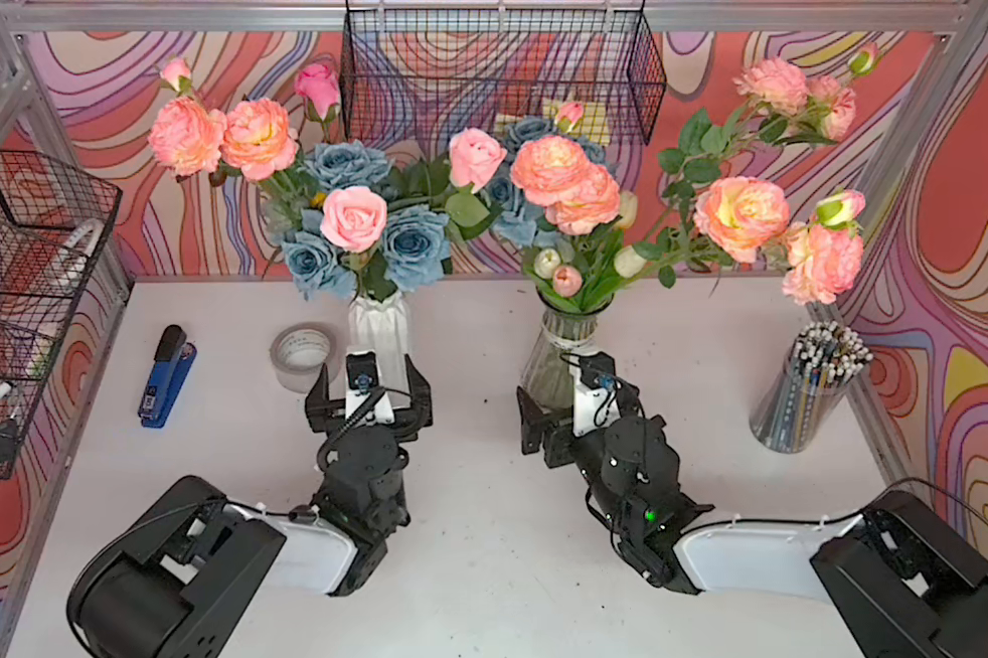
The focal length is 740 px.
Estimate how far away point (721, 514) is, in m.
0.662
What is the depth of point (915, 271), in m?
1.047
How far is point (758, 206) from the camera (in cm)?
62.4
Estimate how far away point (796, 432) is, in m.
0.985
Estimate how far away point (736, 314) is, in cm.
118.6
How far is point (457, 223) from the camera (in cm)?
77.3
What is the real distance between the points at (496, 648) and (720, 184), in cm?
56.2
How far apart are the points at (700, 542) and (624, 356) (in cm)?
51.0
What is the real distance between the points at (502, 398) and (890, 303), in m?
0.605
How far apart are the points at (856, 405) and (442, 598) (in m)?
0.684
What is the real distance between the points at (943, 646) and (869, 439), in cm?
66.9
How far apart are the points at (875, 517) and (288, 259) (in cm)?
56.5
